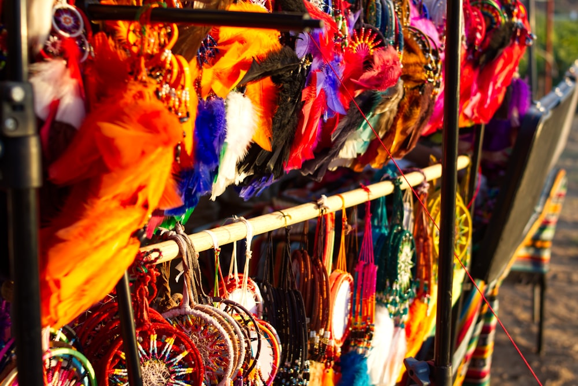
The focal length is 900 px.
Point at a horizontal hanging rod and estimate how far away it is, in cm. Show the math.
Pixel: (297, 213)
Edge pixels: (143, 250), (469, 162)
Apparent size = √((469 - 143)² + (250 - 162)²) = 338 px
True size ≈ 60.0 cm
Distance = focal length · true size / apparent size = 900 · 60.0 / 338 = 159.8 cm
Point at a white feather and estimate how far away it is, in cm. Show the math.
Pixel: (235, 139)
Edge pixels: (213, 199), (244, 96)
Apparent size = √((244 - 213)² + (199 - 96)²) = 108 px
True size ≈ 16.3 cm
Distance = focal length · true size / apparent size = 900 · 16.3 / 108 = 135.8 cm
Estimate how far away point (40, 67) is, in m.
1.09
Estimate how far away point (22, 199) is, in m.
0.97
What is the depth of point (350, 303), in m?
1.82
